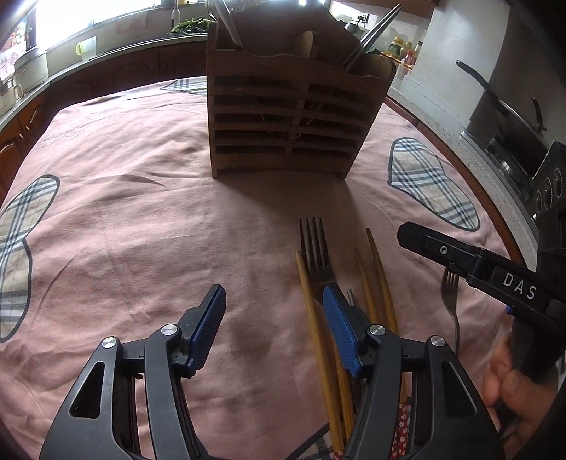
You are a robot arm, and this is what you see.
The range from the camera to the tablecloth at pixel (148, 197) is 164 millimeters.
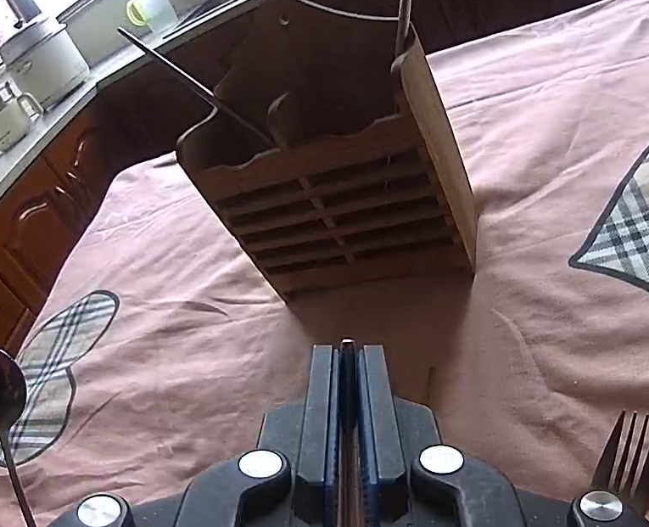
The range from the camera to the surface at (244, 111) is 327 millimeters.
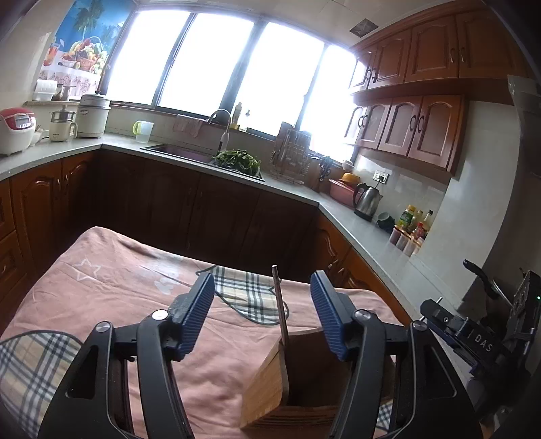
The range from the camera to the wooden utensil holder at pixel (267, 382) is 149 millimeters.
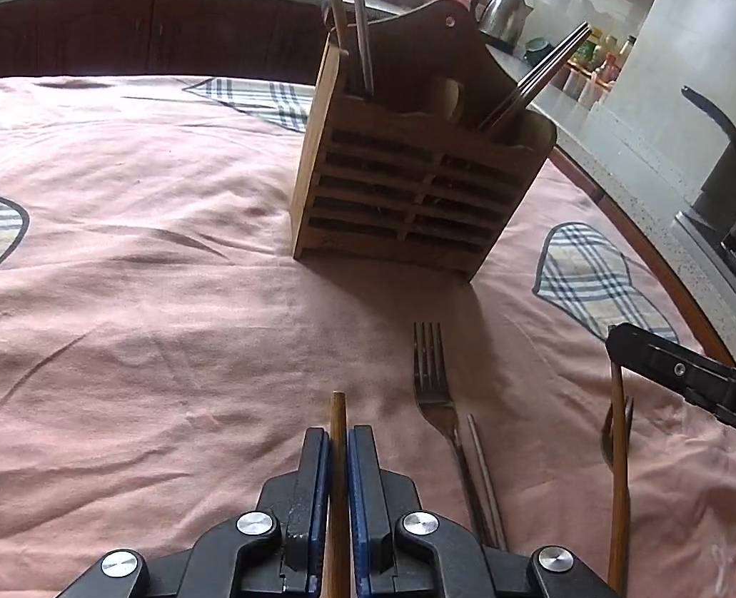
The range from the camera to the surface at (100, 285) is 215 millimeters.
